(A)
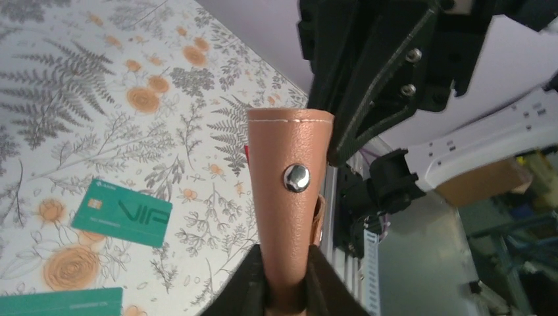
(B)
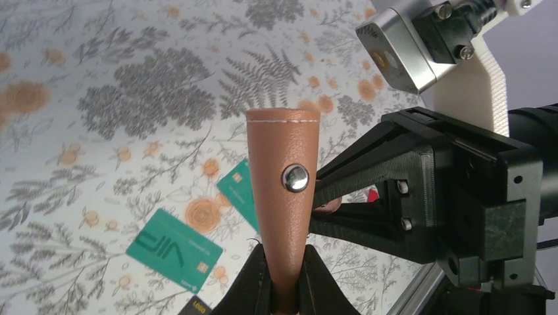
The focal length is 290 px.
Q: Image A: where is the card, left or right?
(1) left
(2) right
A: 1
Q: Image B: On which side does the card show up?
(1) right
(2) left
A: 2
